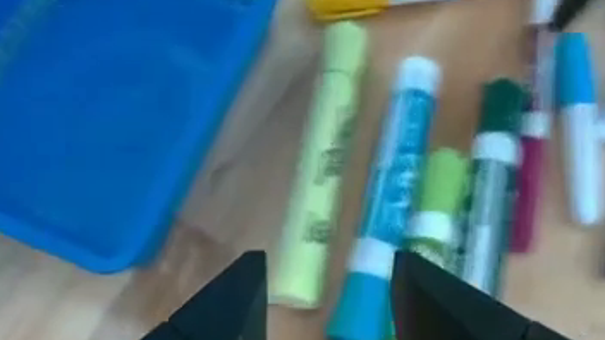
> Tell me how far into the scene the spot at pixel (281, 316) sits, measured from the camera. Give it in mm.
About 197 millimeters.
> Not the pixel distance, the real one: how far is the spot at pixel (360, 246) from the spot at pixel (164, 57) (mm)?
About 117 millimeters.
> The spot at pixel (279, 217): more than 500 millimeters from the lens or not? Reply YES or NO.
NO.
